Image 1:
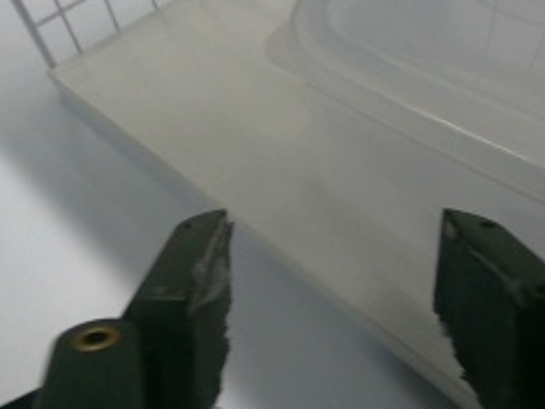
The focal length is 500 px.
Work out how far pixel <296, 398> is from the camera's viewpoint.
6.0 in
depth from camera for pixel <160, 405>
2.9 in
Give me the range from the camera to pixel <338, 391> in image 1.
6.0 in
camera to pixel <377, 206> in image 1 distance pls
6.9 in
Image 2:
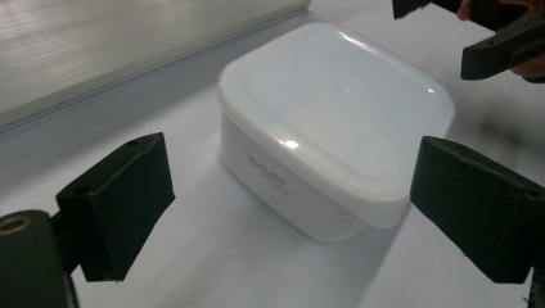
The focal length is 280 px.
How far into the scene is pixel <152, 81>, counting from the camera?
8.7 in
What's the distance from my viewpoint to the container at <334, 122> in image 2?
5.4 in
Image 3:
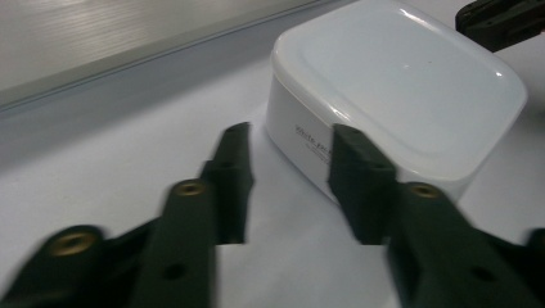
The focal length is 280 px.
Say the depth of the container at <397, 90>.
5.4 in
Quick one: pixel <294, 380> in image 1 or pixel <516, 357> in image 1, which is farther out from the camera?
Pixel <294, 380> in image 1
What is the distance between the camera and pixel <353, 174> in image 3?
3.5 in
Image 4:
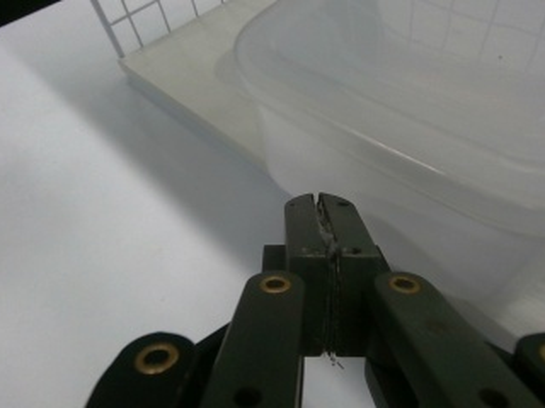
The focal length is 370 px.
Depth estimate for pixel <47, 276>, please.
6.9 in
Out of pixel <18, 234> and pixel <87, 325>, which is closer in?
Pixel <87, 325>
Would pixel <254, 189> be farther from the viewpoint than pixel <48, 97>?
No
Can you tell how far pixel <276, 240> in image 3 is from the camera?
5.9 in
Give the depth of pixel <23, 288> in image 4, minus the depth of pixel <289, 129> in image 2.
1.8 in
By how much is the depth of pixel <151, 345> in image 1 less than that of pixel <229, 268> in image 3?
2.6 in
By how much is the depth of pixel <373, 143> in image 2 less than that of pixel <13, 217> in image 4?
2.6 in
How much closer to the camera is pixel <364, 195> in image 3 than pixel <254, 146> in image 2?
2.3 in
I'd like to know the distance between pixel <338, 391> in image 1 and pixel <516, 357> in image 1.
3.5 in
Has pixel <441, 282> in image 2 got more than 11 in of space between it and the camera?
No
